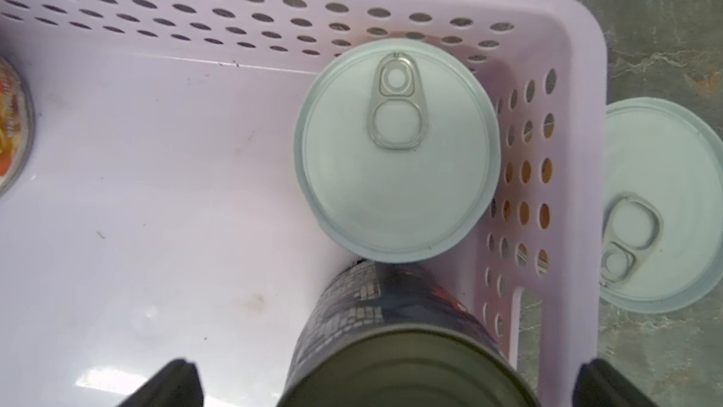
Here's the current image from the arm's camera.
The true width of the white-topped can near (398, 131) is 2.8 inches.
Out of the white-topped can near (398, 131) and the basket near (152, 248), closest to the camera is the white-topped can.
